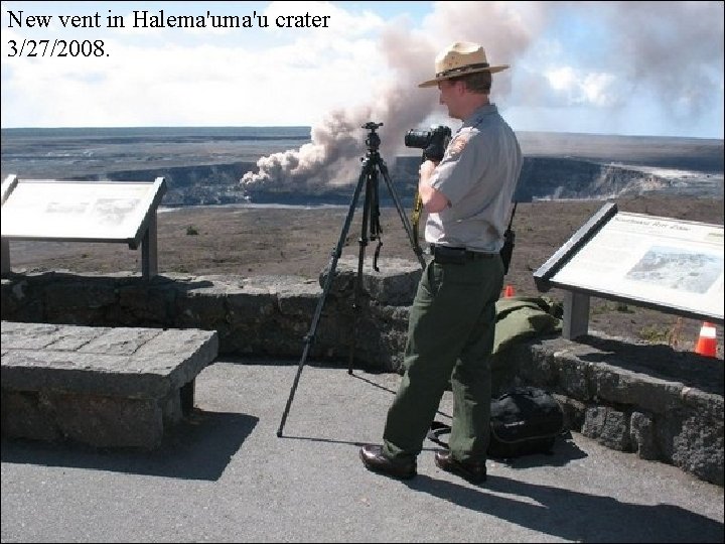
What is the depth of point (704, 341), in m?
6.414
